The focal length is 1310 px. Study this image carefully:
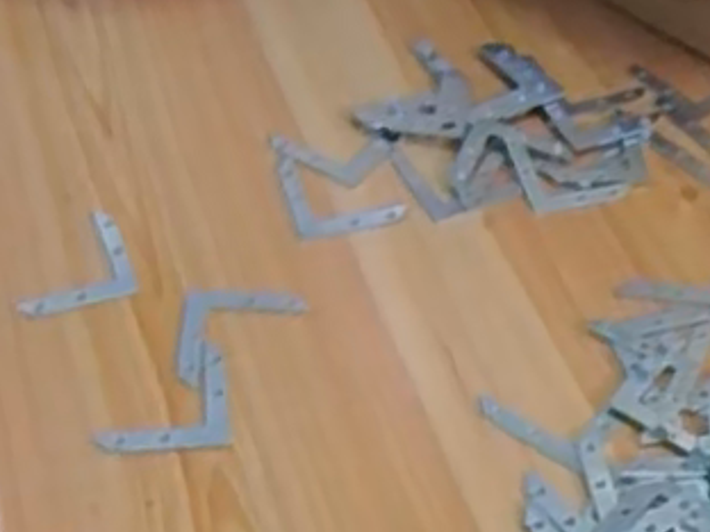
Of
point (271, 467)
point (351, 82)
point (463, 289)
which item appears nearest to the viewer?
point (271, 467)

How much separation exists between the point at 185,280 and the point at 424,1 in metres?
0.208

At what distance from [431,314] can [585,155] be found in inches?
4.52

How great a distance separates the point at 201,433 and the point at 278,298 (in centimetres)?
6.1

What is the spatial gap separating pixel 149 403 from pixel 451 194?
0.149 meters

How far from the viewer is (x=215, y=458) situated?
415 mm

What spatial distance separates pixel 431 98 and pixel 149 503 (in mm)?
219

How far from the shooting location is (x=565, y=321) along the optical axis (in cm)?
45.9

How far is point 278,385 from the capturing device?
0.434m

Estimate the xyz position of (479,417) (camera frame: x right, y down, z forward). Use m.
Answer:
(0.041, 0.050, 0.431)

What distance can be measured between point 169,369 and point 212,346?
0.016 metres

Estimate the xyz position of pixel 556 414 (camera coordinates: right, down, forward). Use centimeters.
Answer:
(6.6, 4.9, 43.1)

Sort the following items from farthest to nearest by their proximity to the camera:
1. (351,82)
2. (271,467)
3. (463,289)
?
(351,82)
(463,289)
(271,467)

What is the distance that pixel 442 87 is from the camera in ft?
1.803

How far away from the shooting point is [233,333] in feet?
1.466

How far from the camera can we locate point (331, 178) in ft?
1.667

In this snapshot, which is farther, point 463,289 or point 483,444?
point 463,289

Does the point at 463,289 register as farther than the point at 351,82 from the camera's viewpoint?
No

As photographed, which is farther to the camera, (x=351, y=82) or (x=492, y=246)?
(x=351, y=82)

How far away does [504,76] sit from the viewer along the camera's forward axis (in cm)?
55.8

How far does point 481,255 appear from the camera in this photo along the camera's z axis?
48.4cm

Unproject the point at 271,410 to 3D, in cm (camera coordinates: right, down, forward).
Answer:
(-2.7, 4.7, 42.7)

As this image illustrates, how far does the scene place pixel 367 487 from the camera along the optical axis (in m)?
0.409
